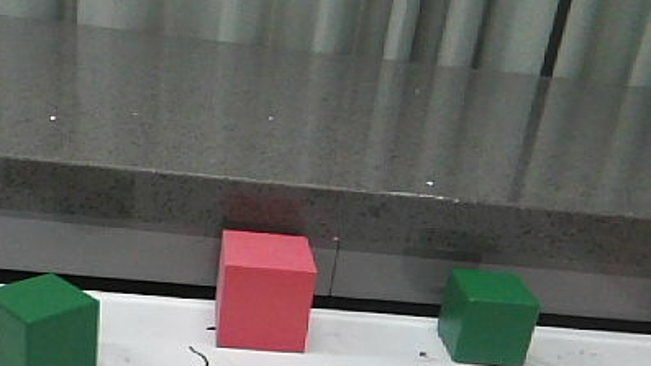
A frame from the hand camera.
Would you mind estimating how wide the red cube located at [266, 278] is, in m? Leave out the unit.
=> 0.061
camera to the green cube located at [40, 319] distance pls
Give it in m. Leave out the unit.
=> 0.440
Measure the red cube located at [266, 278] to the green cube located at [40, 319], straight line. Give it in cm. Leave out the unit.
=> 14.4
